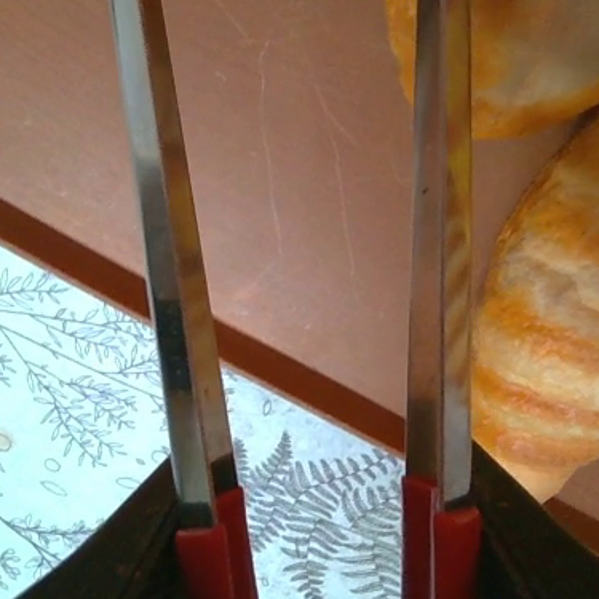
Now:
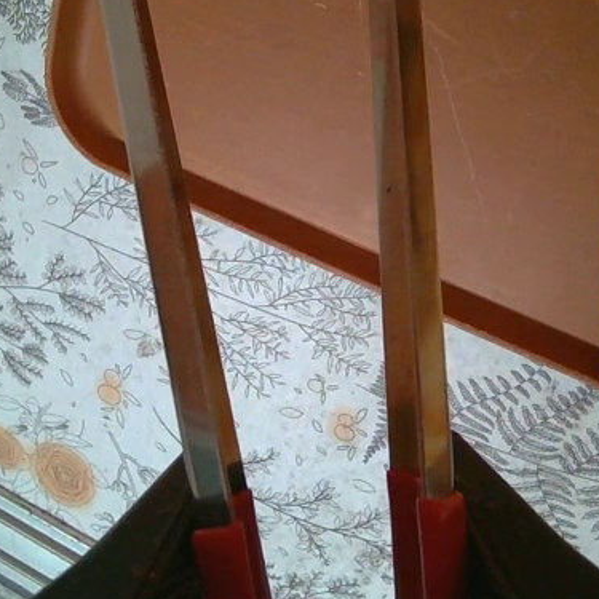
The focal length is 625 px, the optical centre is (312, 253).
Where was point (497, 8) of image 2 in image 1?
[399, 119]
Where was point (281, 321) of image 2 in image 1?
[131, 390]
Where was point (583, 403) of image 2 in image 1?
hidden
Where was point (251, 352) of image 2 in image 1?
[91, 419]
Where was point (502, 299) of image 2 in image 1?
[363, 390]
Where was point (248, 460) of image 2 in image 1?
[72, 530]
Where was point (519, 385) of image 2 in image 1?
[368, 468]
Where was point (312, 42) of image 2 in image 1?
[205, 112]
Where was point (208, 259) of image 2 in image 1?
[52, 317]
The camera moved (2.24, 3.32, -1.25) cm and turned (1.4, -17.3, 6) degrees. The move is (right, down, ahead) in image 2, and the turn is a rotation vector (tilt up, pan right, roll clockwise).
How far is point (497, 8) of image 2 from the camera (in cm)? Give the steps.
Match in image 1: (399, 119)
Lens distortion: small
With the camera's turn undone = (399, 119) rotated by (-1.4, 17.3, -6) degrees = (589, 104)
Parallax in y = 104 - 8 = 96 px
Pixels from centre = 104 - 253 = -149 px
Depth = (focal length · move down - pixels from centre · move ahead) / parallax = (625 · 3.32 - (-149) · (-1.25)) / 96 = (2075 - 186.25) / 96 = 1888.75 / 96 = 19.7 cm
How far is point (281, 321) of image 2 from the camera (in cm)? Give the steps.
Match in image 1: (131, 390)
Lens distortion: small
With the camera's turn undone = (131, 390) rotated by (-1.4, 17.3, -6) degrees = (339, 409)
Parallax in y = 409 - 321 = 88 px
Pixels from centre = 409 - 253 = 156 px
Depth = (focal length · move down - pixels from centre · move ahead) / parallax = (625 · 3.32 - 156 · (-1.25)) / 88 = (2075 - (-195)) / 88 = 2270 / 88 = 25.8 cm
